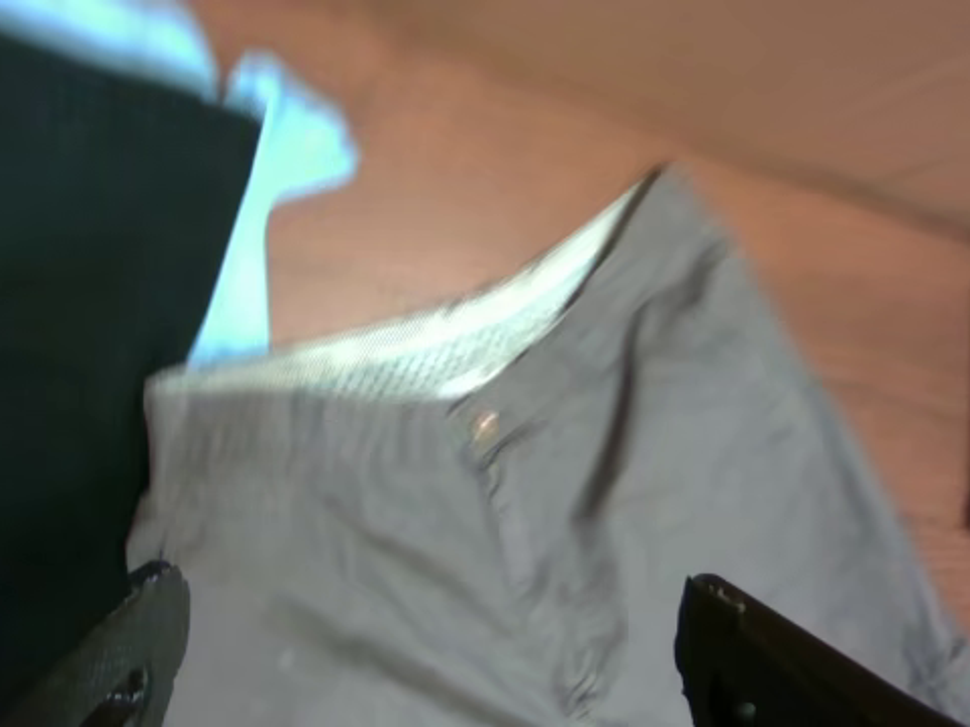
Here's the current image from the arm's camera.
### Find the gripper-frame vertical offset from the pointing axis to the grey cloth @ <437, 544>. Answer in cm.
It's 20.9 cm down.

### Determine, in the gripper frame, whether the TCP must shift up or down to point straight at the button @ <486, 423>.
You'd move down.

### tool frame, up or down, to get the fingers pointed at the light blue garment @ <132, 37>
You'd move up.

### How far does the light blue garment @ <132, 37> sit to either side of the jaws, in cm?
Close to 16.7 cm left.

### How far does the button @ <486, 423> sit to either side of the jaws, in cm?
Close to 3.2 cm right.

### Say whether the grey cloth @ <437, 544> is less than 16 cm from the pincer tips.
No

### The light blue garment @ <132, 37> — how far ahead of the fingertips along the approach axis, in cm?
32.8 cm along the approach axis.

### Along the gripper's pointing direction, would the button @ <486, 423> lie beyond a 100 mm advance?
Yes

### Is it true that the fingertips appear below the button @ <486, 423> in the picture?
Yes.

